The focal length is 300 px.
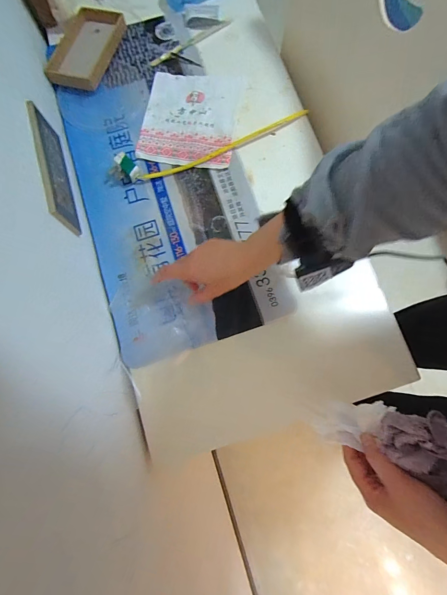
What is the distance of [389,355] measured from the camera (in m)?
0.482

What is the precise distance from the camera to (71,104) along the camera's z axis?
1.906 feet

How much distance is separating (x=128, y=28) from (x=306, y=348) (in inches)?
29.04

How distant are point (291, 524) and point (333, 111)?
1290 mm

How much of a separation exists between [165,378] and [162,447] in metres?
0.104

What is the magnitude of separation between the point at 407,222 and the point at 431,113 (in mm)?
88

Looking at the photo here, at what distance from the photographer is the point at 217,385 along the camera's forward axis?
19.87 inches

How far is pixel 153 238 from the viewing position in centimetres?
53.4

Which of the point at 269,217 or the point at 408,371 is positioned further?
the point at 408,371

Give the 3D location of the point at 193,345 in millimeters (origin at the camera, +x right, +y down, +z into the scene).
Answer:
(-50, 79, 490)

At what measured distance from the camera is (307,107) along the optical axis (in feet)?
2.073

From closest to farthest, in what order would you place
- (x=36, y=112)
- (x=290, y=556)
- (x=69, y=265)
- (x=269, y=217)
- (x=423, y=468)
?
(x=423, y=468)
(x=269, y=217)
(x=36, y=112)
(x=69, y=265)
(x=290, y=556)

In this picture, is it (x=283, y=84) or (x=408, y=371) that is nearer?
(x=408, y=371)

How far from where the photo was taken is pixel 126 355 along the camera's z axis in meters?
0.497

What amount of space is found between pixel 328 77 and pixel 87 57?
0.469 m

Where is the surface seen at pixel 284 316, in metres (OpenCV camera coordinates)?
(0.101, 0.032, 0.500)

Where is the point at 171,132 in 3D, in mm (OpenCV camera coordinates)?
(-98, -315, 572)

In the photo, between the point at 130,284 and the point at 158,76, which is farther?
the point at 158,76

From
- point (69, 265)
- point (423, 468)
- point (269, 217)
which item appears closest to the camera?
point (423, 468)

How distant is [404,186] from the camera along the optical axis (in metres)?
0.261

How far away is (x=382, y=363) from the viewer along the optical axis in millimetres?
481

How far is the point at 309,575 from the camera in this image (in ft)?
3.471

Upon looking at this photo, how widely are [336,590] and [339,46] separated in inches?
61.64
